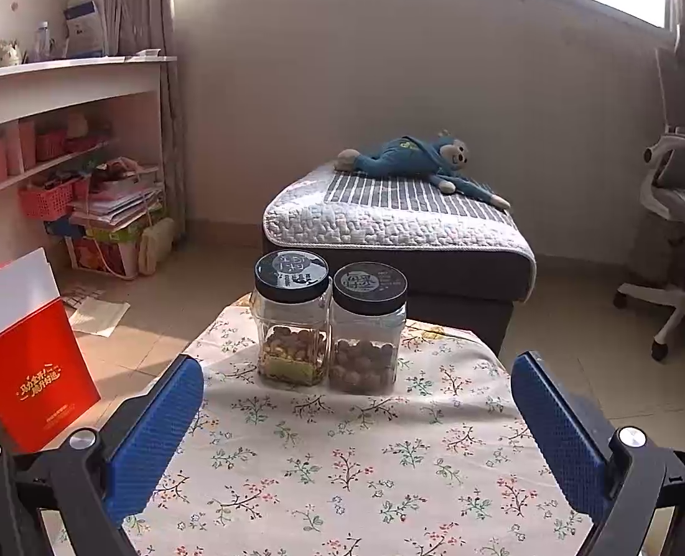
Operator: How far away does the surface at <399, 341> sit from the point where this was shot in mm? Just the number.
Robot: 488
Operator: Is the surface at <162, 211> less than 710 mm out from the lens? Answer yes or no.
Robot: No
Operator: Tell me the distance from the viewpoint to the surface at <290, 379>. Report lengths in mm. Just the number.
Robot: 518
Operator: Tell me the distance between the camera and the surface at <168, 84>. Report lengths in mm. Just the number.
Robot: 1141
